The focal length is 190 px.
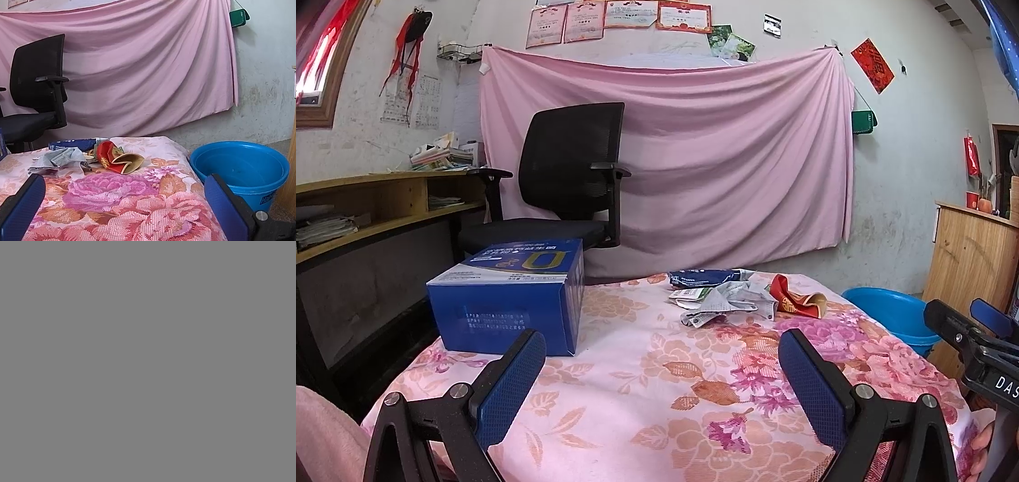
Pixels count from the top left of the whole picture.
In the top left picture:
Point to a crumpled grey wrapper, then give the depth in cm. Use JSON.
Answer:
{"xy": [61, 158], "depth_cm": 29.9}

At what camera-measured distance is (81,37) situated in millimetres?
1055

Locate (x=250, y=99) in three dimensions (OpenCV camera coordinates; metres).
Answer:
(0.876, -0.174, 1.386)

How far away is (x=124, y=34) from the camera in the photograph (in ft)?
3.634

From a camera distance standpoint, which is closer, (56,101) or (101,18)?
(56,101)

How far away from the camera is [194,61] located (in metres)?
1.183

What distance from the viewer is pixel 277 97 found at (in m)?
1.429

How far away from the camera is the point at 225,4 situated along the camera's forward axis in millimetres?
1110

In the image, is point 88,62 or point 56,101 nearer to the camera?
point 56,101

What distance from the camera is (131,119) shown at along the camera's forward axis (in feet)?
3.970

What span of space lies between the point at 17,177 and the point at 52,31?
3.552 feet

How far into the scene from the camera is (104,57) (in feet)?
3.679

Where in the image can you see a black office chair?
(35, 83)

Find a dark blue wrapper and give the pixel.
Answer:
[71,144]

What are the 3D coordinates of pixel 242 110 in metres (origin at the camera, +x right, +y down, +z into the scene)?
(0.789, -0.081, 1.396)

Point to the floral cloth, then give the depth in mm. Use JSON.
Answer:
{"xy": [125, 233], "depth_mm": 159}

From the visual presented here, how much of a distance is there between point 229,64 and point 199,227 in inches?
50.56

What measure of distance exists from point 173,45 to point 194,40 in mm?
149

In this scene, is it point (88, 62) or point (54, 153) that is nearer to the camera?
point (54, 153)

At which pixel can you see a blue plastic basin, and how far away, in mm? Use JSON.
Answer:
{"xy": [239, 169], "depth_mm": 512}

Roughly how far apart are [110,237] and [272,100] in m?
1.780

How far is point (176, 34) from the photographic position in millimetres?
1156
